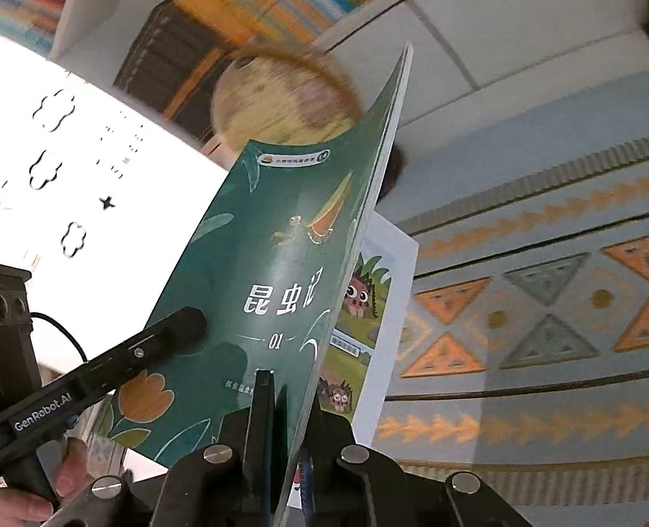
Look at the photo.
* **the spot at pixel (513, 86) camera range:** 0.402 meters.
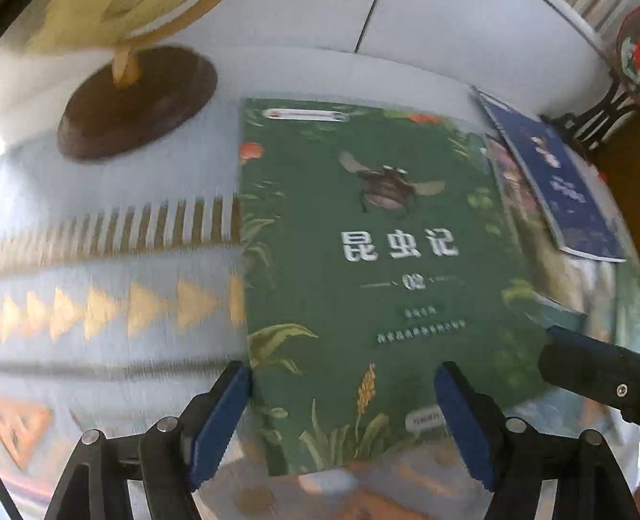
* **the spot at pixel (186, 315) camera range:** 0.130 meters.
